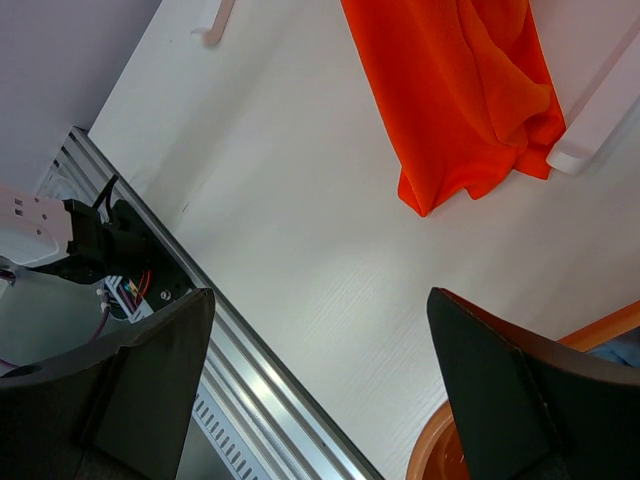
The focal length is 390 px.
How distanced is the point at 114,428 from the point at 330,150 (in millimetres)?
392

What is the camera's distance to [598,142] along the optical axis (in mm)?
305

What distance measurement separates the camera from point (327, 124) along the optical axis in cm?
44.8

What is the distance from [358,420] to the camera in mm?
389

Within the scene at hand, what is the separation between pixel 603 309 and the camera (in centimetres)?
30.9

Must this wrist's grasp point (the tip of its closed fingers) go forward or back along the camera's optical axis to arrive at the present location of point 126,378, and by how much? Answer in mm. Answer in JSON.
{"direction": "back", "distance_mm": 65}

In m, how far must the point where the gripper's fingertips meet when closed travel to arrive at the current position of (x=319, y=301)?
0.28

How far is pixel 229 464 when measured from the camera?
451mm

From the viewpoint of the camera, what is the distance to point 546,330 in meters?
0.33

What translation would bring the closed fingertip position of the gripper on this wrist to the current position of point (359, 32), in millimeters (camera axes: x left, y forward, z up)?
(-20, 48, 127)

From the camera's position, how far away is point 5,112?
0.60 meters

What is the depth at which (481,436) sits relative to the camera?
0.335ft

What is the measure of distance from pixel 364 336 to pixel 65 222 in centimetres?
34.3

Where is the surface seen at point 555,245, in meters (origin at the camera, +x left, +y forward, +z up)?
(-0.196, 0.329, -0.001)

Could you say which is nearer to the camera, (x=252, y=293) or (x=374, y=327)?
(x=374, y=327)

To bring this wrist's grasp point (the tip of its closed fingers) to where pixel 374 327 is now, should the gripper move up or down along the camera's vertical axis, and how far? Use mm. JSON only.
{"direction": "down", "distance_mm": 64}

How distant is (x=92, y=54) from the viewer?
0.63 m

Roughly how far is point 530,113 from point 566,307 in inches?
6.59

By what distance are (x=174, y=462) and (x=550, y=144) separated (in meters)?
0.35

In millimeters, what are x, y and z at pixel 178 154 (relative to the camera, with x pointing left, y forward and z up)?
(207, 554, 128)

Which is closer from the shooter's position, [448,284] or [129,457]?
[129,457]

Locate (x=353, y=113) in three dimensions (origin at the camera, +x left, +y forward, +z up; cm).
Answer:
(-3.3, 43.3, 14.5)

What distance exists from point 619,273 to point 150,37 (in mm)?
694

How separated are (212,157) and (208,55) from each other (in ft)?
0.51

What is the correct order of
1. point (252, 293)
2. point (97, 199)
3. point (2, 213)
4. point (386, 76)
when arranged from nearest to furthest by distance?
point (386, 76), point (2, 213), point (252, 293), point (97, 199)

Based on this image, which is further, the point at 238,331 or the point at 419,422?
the point at 238,331

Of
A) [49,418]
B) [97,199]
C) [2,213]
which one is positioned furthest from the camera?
[97,199]
